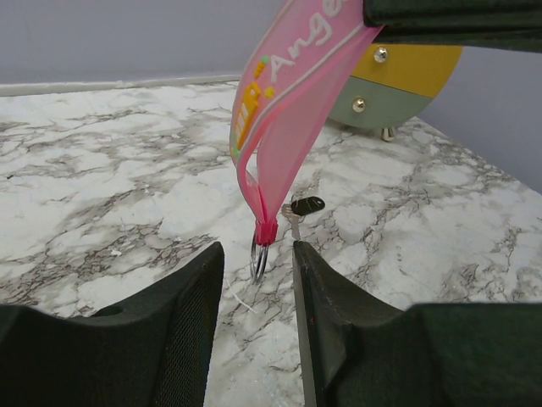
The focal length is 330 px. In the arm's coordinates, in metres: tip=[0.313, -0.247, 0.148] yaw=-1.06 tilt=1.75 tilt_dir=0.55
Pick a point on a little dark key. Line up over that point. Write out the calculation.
Little dark key: pixel (309, 205)
Going straight down, the gripper lands at: (220, 379)
Gap right in the image: about 0.083 m
Gap up in the image: about 0.203 m
Image right, in the arm's axes = (cos(yaw), sin(yaw)) = (cos(-1.06), sin(-1.06)) = (0.489, -0.872)
Image up, in the arm's axes = (-sin(yaw), cos(yaw)) = (0.872, 0.489)
Move = gap right * image right + gap up * image up = 0.083 * (0.489, -0.872) + 0.203 * (0.872, 0.489) = (0.218, 0.027) m
Target = tip + move = (0.313, -0.247) + (0.218, 0.027) = (0.531, -0.220) m
Distance to move = sqrt(0.218^2 + 0.027^2) = 0.220 m
Lined up to begin with (within 0.02 m)? 0.220 >= 0.02, so no
